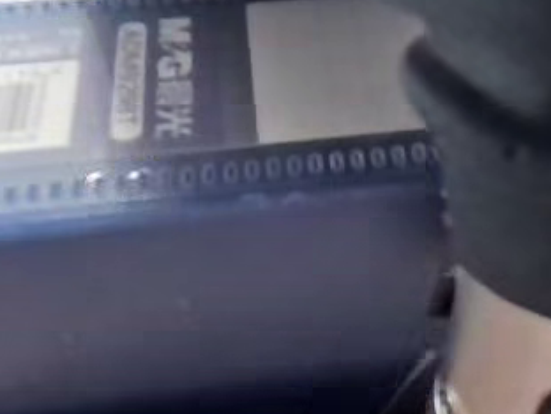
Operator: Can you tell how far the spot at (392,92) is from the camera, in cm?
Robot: I'd estimate 7.7cm.
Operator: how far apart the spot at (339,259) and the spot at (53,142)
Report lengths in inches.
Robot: Just about 1.7in.
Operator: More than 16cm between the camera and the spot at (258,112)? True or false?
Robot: false
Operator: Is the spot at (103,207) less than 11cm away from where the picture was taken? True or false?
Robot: true
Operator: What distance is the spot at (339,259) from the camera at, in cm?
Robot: The camera is 8.4cm from the spot at (339,259).
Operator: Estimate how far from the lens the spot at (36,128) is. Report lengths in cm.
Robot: Roughly 7.0cm from the viewpoint.
